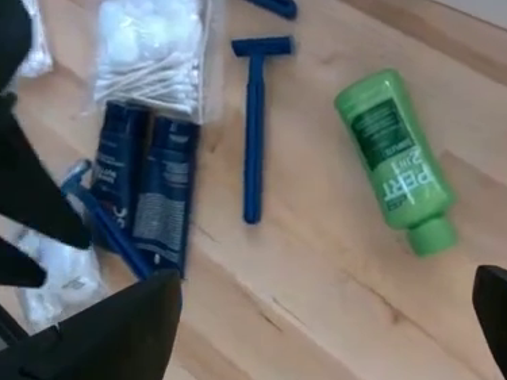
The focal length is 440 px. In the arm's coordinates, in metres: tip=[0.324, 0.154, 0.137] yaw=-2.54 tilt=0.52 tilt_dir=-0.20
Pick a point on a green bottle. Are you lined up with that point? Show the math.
Green bottle: at (414, 192)
Spot straight below the gripper: (411, 254)
Offset right in the picture ≈ 0.002 m
Offset up in the picture ≈ 0.031 m
Picture right, in the arm's axes = (cos(yaw), sin(yaw)) = (cos(-2.54), sin(-2.54)) = (-0.824, -0.566)
Picture up, in the arm's axes = (-sin(yaw), cos(yaw)) = (0.566, -0.824)
Move = offset right × picture right + offset up × picture up = 0.002 × (-0.824, -0.566) + 0.031 × (0.566, -0.824) = (0.016, -0.027) m
Target = tip + move = (0.324, 0.154) + (0.016, -0.027) = (0.340, 0.127) m
Distance to move = √(0.016² + (-0.027)²) = 0.031 m
Lined up (within 0.02 m)? 0.031 ≥ 0.02, so no
